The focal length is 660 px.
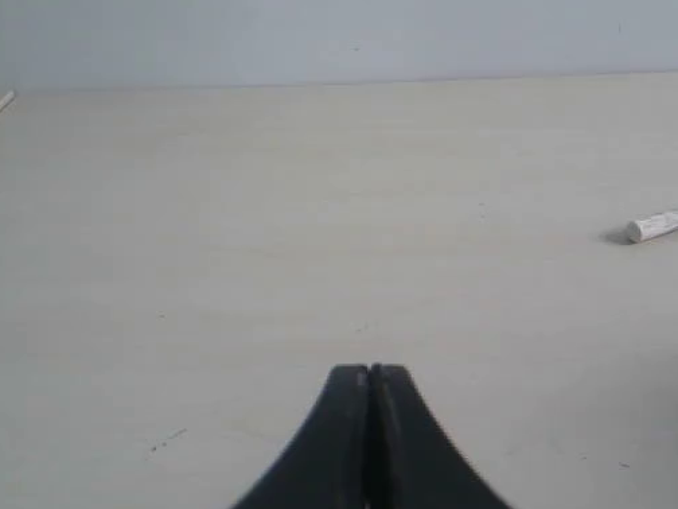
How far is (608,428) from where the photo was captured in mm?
315

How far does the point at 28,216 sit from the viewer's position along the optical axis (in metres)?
0.500

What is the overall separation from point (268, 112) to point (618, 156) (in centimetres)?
31.2

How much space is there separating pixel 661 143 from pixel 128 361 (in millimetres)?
434

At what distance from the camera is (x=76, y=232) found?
1.569 ft

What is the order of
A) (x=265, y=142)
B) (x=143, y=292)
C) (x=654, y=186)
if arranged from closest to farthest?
(x=143, y=292) → (x=654, y=186) → (x=265, y=142)

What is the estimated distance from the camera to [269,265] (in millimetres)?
433

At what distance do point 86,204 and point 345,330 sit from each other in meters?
0.245

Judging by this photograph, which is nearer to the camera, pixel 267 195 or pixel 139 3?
pixel 267 195

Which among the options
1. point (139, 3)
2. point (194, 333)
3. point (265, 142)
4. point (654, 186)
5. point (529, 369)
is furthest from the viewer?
point (139, 3)

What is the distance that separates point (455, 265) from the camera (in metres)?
0.420

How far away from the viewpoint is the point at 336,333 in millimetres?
379

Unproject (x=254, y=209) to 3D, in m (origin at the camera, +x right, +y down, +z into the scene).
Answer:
(-0.062, -0.033, 0.488)

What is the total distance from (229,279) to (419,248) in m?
0.125

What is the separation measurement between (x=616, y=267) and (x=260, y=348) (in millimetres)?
225

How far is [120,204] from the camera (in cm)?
50.6

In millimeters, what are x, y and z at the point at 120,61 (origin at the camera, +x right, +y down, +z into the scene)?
(-213, -189, 657)

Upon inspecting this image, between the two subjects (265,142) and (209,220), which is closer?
(209,220)

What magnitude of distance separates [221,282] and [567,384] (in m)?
0.216

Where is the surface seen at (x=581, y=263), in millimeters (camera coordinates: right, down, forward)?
(154, 6, 414)

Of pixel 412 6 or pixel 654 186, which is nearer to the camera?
pixel 654 186

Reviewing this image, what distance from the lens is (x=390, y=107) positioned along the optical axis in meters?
0.616

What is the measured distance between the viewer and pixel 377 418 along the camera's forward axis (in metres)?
0.095
